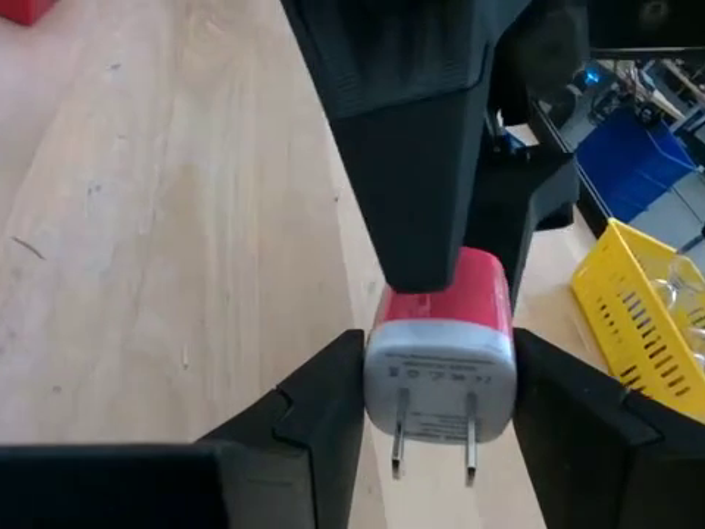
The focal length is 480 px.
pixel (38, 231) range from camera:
181 millimeters
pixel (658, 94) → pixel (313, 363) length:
2909 millimeters
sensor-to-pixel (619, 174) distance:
2656 millimeters
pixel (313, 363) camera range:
86 millimeters
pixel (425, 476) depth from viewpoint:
195 millimeters
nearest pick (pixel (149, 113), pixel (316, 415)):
Pixel (316, 415)
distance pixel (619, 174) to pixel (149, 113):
2957 millimeters
